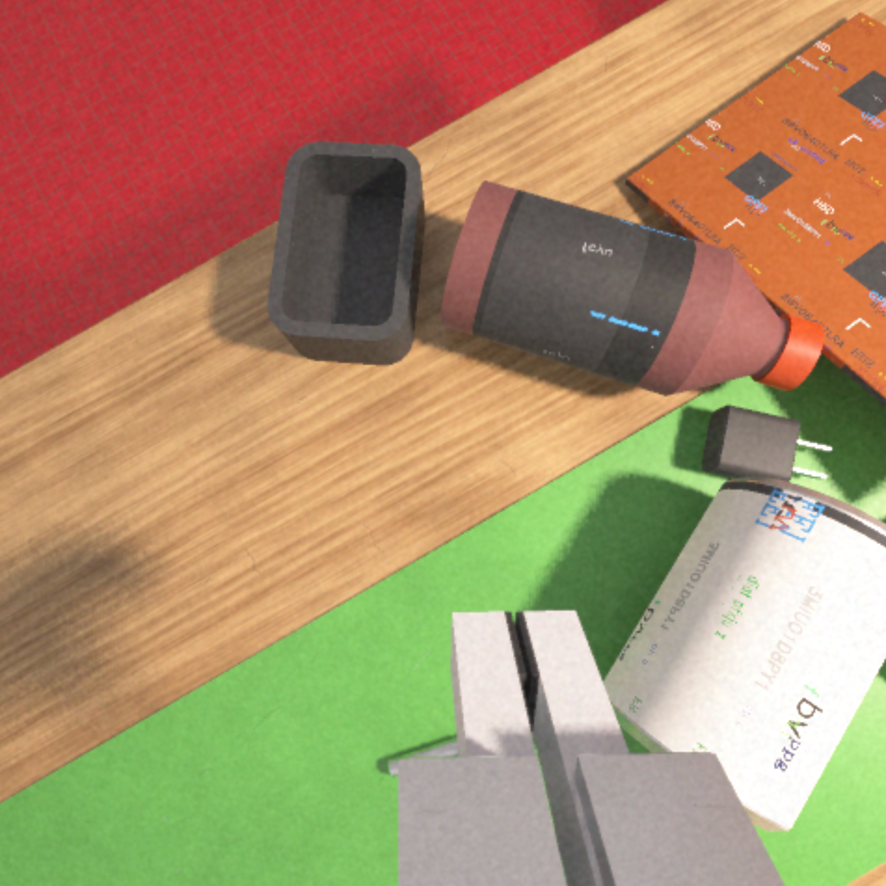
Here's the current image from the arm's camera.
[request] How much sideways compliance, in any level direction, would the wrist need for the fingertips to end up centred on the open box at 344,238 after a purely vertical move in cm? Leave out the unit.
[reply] 16.7
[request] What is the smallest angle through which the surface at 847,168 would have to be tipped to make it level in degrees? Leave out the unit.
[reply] 12
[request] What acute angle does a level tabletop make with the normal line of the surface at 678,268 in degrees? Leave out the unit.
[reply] 81
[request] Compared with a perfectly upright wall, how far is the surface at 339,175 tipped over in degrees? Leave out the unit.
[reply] 0
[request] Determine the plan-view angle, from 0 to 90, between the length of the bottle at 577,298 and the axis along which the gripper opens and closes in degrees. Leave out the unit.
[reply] 21
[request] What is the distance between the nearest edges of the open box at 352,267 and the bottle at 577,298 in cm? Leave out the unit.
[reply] 1.5
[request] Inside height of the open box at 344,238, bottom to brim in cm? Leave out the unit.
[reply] 3.3
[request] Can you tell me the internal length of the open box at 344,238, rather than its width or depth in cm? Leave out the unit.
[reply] 8.2
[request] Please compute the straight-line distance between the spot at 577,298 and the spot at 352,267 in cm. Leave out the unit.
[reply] 12.2
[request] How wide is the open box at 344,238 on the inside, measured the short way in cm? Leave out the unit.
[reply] 5.1
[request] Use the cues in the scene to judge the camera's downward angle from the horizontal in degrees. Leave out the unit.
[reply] 81
